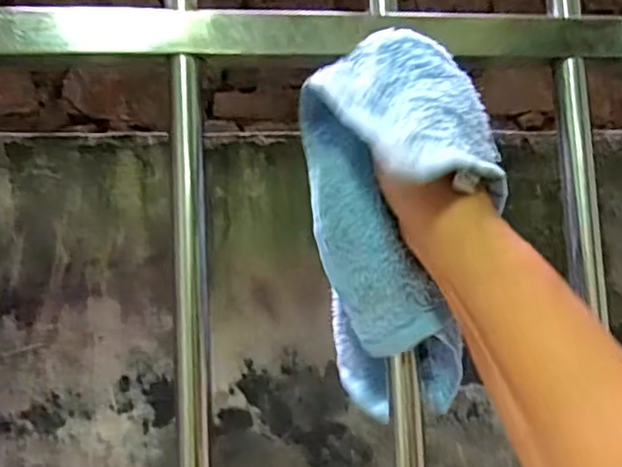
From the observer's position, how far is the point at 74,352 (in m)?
0.85

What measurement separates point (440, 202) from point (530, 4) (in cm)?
191.5

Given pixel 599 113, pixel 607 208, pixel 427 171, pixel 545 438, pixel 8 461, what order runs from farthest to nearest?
pixel 599 113, pixel 607 208, pixel 8 461, pixel 427 171, pixel 545 438

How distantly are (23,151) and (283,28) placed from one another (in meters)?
0.67

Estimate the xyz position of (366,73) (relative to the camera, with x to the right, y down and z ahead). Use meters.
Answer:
(0.027, -0.078, 0.298)

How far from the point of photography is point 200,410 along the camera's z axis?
0.994 ft

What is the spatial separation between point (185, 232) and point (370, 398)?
0.454ft

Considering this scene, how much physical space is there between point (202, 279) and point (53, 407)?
642 mm

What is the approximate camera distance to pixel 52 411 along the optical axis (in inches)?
32.88

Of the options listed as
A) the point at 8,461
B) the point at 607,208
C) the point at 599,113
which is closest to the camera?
the point at 8,461

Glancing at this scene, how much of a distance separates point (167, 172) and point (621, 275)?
2.430ft

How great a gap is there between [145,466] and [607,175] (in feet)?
2.72

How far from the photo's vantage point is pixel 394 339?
0.999 ft

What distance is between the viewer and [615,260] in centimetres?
99.3

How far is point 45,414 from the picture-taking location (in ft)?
2.74

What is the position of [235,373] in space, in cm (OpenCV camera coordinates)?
(-10.8, 20.1, 87.5)

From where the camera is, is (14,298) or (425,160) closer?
(425,160)

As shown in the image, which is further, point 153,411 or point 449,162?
point 153,411

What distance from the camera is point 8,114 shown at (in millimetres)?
1763

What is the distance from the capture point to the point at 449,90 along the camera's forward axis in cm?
29.0

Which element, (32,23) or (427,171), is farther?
(32,23)

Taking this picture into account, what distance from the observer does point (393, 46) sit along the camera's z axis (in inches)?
12.15

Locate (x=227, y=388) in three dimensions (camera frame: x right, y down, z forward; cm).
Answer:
(-12.0, 22.2, 87.5)
